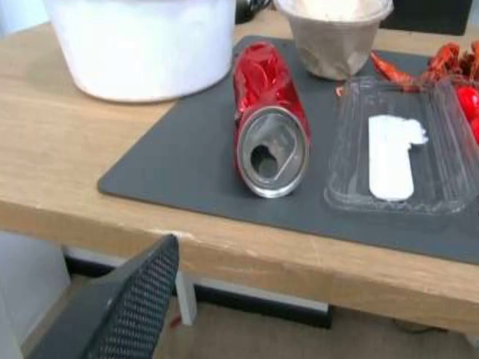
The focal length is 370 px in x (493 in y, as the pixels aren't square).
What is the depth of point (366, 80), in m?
0.423
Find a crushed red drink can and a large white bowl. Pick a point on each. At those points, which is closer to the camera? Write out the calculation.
Crushed red drink can: pixel (273, 139), depth ≈ 26.8 cm
Large white bowl: pixel (145, 31), depth ≈ 35.8 cm
Compare the depths: 26.8 < 35.8
Closer: crushed red drink can
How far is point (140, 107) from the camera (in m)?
0.399
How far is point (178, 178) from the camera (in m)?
0.298
